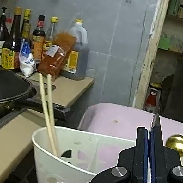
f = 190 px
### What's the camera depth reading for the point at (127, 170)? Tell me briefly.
8.1 centimeters, roughly.

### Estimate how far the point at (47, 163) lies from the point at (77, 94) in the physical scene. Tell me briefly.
About 51.4 centimeters, straight-line.

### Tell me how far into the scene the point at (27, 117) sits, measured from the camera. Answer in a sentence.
Its depth is about 48.0 centimeters.

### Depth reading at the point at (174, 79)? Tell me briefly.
Close to 159.6 centimeters.

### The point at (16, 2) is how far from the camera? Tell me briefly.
Estimated at 91.1 centimeters.

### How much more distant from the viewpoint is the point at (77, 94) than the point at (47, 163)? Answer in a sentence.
That's about 51.1 centimeters.

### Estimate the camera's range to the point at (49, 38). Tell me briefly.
Close to 88.4 centimeters.

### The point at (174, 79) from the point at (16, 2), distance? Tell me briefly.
Around 139.1 centimeters.

